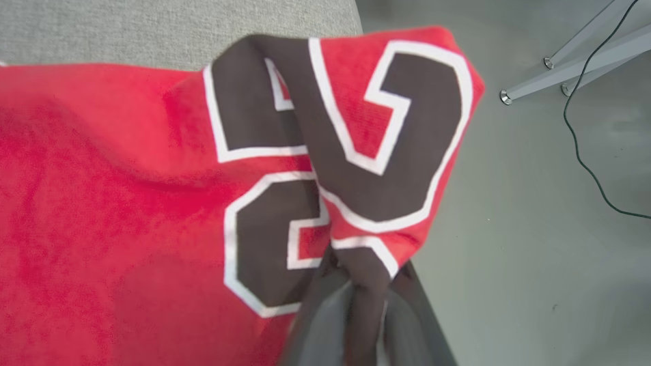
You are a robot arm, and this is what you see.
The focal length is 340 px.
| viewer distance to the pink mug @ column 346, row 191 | Can't see any pink mug. |
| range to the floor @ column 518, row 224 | 77.8cm. |
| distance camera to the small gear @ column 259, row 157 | Small gear not visible. |
